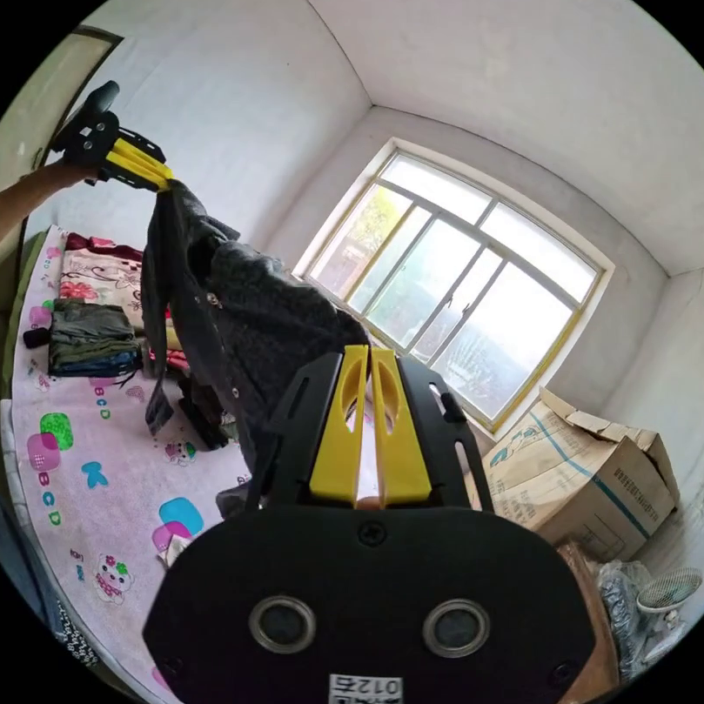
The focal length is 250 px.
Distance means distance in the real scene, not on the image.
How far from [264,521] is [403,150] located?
11.668ft

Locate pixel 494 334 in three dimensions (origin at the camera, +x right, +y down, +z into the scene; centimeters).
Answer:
(149.1, -17.7, 230.6)

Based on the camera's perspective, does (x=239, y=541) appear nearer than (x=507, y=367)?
Yes

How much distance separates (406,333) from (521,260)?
1521 millimetres

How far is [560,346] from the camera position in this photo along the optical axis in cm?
190.2

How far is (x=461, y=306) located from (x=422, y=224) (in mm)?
1056

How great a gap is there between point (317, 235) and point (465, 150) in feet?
6.64

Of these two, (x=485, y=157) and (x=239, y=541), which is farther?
(x=485, y=157)

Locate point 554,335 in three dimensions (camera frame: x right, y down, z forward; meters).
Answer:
(2.067, -0.158, 1.988)

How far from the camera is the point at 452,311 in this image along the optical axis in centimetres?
251.0

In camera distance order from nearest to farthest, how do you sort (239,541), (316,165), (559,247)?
(239,541)
(559,247)
(316,165)

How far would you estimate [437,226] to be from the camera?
247.3 cm

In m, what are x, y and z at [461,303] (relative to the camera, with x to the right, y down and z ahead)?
(1.178, -0.523, 2.453)

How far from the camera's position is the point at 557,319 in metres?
1.96

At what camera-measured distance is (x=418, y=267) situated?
2.64 meters

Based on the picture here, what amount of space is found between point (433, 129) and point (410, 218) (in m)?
1.19

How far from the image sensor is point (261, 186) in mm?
2368

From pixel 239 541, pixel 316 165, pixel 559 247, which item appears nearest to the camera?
pixel 239 541

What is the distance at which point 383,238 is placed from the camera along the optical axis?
9.081 feet

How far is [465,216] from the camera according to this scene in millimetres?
2307

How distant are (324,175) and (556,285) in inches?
119.91

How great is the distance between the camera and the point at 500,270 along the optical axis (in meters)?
2.19
